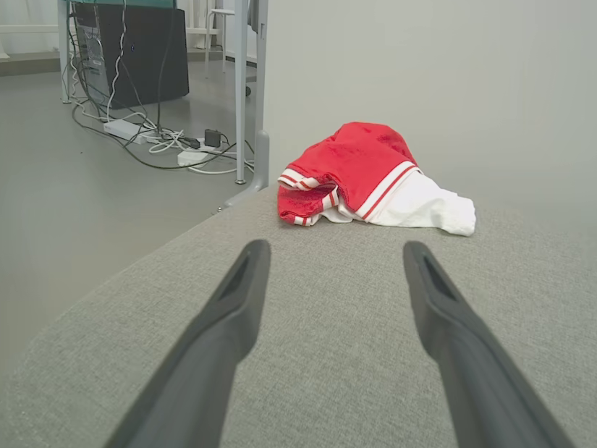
Guess how far the spot at pixel (289, 95) is from the lens. [millimeters]
about 931 mm

camera to the spot at pixel (116, 86) distance pls
[millimeters]
about 1746 mm

What's the depth of the spot at pixel (522, 185) in this frame in millimeters?
about 680 mm

Who is nearer to the camera, the spot at pixel (527, 404) or the spot at pixel (231, 286)?
the spot at pixel (527, 404)

How far back from the lens is the spot at pixel (357, 419) in millimeters?
about 196 mm

Can you tell how far the spot at pixel (219, 242) is from the camera in millimeters?
about 346 mm

